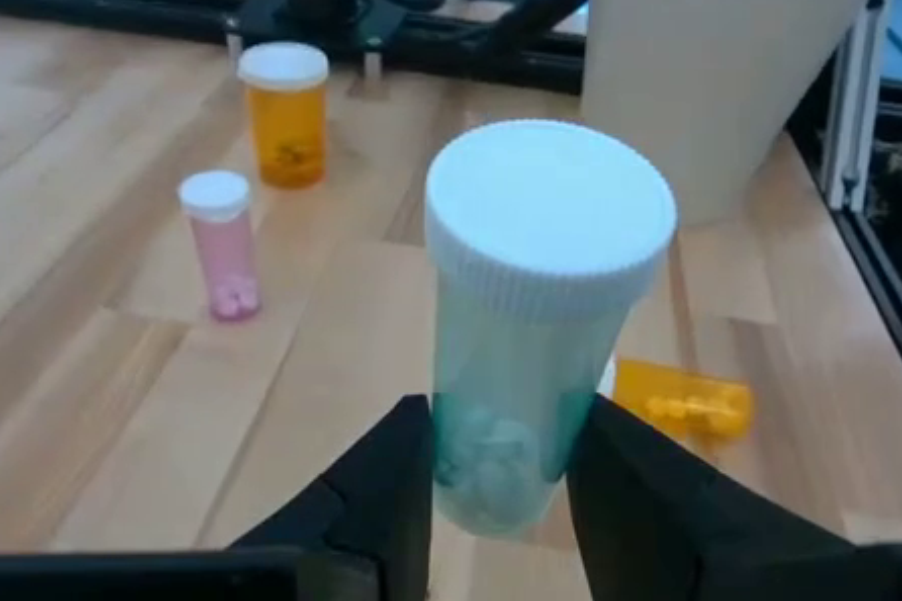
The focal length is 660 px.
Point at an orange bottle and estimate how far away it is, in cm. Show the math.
Pixel: (286, 112)
Edge pixels: (283, 41), (283, 187)
Size in pixels = 187 - 41 = 146 px
Real size ~ 7.7 cm
Depth = focal length * real size / size in pixels = 660 * 7.7 / 146 = 34.8 cm
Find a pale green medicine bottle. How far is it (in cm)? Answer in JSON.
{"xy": [545, 324], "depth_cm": 6.9}
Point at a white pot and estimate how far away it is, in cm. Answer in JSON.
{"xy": [731, 61], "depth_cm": 29.6}
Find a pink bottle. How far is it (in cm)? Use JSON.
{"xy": [219, 243], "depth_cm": 26.0}
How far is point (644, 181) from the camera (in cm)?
7.2
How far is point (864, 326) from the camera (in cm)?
31.8
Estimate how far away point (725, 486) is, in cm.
7.1
